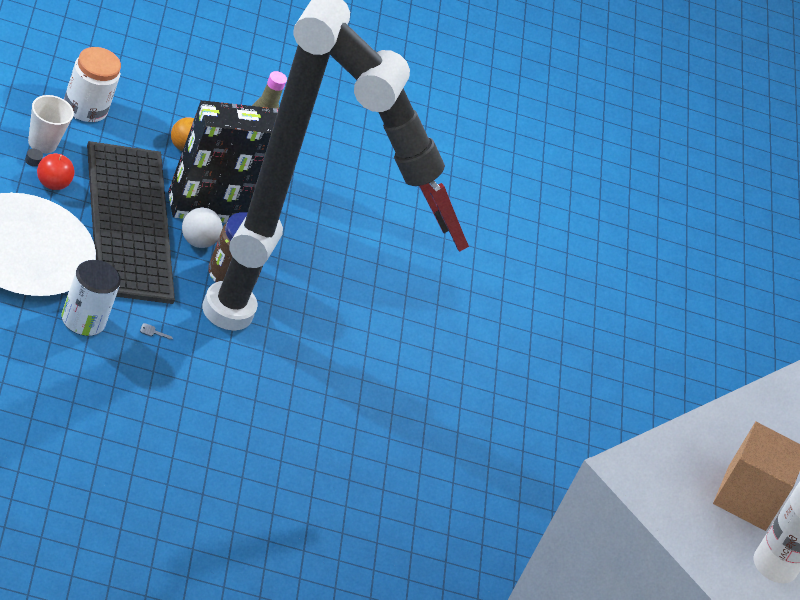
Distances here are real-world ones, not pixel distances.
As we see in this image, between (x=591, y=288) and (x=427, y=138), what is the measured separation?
0.785m

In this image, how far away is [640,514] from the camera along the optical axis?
3.543 metres

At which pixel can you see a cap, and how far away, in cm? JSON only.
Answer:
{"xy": [33, 157], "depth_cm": 482.5}

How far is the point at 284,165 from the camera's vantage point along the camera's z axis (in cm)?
447.4

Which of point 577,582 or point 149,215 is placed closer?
point 577,582

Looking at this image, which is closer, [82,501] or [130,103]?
[82,501]

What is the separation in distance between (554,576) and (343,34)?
3.332 feet

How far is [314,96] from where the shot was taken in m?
4.389

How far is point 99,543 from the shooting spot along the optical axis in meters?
4.304

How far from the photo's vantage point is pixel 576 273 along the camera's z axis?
5.083m

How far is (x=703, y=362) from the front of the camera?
5024mm

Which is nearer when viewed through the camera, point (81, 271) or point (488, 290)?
point (81, 271)

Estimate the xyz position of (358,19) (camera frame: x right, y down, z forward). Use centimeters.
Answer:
(-7.9, -53.5, 539.5)

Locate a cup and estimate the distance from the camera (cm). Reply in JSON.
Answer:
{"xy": [48, 122], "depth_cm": 480.2}

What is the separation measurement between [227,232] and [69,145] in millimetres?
375

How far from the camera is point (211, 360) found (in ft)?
15.244

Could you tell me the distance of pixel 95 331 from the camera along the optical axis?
459.1 centimetres

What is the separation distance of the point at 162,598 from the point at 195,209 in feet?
2.635

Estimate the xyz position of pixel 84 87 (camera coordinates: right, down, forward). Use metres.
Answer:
(-0.546, -0.368, 4.894)
